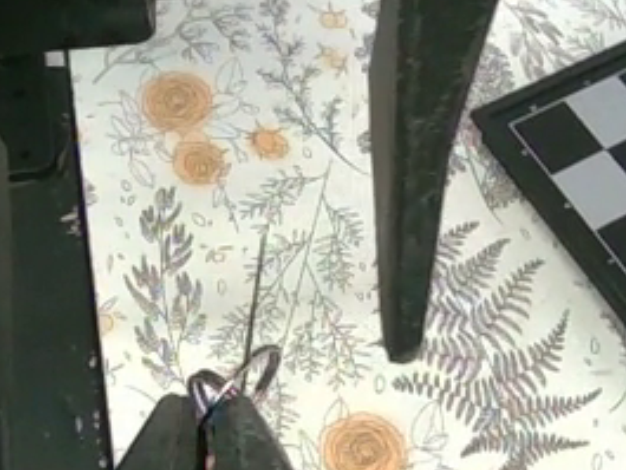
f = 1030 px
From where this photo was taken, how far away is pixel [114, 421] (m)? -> 0.46 m
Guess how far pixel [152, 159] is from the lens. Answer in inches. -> 21 in
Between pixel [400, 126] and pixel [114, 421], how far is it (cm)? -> 33 cm
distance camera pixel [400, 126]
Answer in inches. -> 7 in
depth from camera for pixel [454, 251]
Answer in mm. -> 527 mm
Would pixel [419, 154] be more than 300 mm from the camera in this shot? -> no
